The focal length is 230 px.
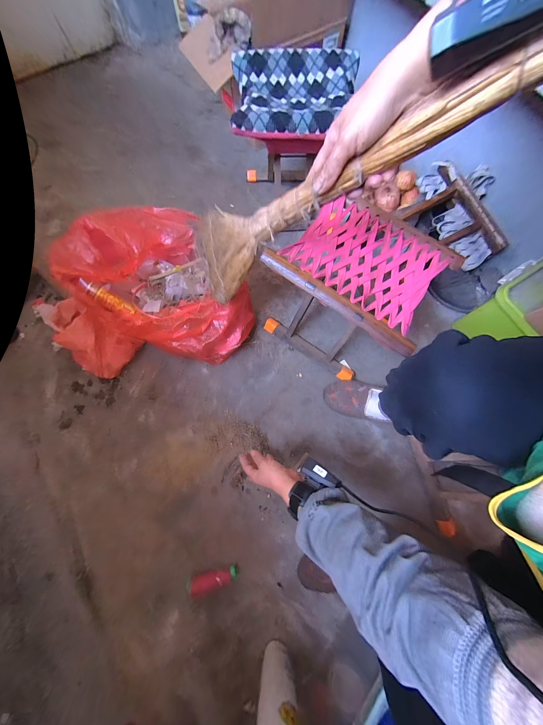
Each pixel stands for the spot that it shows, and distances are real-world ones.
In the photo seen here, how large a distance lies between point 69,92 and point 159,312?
1.388 metres

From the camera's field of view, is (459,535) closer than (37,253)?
Yes

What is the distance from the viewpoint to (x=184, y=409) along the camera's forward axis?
0.656 metres

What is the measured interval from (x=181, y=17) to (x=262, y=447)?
75.37 inches

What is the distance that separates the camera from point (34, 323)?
0.740 m

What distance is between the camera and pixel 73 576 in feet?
1.770

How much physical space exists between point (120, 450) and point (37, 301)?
0.571 metres

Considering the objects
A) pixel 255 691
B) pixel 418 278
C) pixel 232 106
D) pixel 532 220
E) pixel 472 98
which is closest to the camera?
pixel 472 98

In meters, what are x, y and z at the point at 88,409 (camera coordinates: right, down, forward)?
(-0.532, 0.138, 0.668)

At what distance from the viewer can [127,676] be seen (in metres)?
0.506

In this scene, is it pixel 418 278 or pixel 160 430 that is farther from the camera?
pixel 160 430

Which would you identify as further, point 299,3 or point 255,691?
point 299,3

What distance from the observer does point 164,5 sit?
42.00 inches

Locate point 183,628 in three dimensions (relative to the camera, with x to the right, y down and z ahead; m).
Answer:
(-0.206, 0.624, 0.541)

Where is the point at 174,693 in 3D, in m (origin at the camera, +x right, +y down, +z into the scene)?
(-0.215, 0.728, 0.507)

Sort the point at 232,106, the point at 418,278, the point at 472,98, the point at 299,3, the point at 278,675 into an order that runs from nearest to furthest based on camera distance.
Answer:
the point at 472,98 → the point at 418,278 → the point at 278,675 → the point at 299,3 → the point at 232,106

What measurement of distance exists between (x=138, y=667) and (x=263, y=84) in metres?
1.406

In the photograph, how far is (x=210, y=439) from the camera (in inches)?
25.34

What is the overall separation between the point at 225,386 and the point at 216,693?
68.6cm

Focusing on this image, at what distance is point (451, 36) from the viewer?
15.7 centimetres

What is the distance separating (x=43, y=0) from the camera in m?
0.923

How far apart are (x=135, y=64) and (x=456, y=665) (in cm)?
194.4

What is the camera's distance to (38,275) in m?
0.739
